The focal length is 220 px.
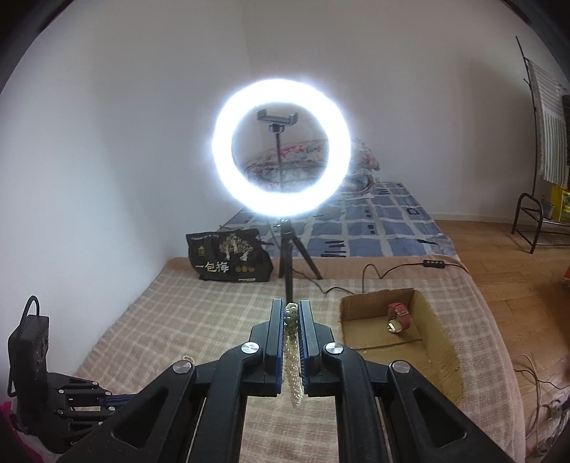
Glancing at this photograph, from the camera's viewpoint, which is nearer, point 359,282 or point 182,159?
point 359,282

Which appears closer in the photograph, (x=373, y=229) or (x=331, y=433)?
(x=331, y=433)

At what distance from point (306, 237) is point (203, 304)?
0.447 m

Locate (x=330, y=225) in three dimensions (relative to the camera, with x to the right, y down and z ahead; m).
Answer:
(0.179, -0.091, 0.889)

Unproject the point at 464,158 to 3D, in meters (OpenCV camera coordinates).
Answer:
(1.344, -0.674, 1.157)

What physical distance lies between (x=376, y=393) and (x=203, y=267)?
1.985ft

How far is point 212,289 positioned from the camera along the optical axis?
584 mm

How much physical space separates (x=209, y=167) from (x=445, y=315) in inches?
41.60

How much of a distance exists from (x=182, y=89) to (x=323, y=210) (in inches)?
34.29

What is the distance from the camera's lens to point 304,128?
53.89 inches

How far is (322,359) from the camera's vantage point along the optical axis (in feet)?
0.242

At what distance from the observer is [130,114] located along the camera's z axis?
47.5cm

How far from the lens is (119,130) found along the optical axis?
1.492 feet

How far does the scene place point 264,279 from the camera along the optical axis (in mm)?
581

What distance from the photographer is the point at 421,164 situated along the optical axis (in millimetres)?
1302

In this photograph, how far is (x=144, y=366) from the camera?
0.350 meters

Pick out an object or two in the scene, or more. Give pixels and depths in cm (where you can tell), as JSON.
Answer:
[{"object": "twisted white pearl necklace", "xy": [294, 370]}, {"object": "red-strapped watch", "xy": [399, 317], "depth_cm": 33.3}, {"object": "cable", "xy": [392, 267]}, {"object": "box", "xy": [438, 360], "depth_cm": 26.4}]

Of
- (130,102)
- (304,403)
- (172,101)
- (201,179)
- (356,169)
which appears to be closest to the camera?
(304,403)
